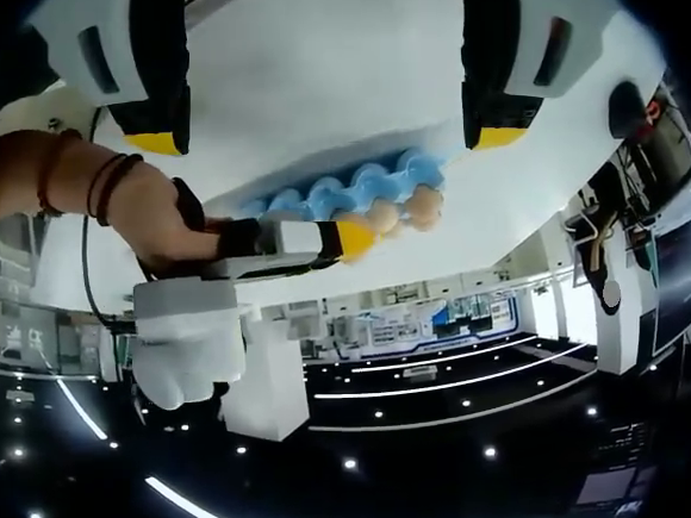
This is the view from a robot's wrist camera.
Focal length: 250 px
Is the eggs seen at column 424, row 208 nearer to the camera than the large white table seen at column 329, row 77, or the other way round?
large white table
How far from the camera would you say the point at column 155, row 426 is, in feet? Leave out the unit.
10
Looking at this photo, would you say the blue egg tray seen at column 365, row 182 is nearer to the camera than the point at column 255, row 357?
yep
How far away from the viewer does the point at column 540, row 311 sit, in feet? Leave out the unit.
16
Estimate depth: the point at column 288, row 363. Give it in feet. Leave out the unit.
13
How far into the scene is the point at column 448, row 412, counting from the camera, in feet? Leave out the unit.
12
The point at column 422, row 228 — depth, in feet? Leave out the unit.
1
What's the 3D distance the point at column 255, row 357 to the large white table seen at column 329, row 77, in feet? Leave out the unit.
13
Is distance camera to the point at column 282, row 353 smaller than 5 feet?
nope
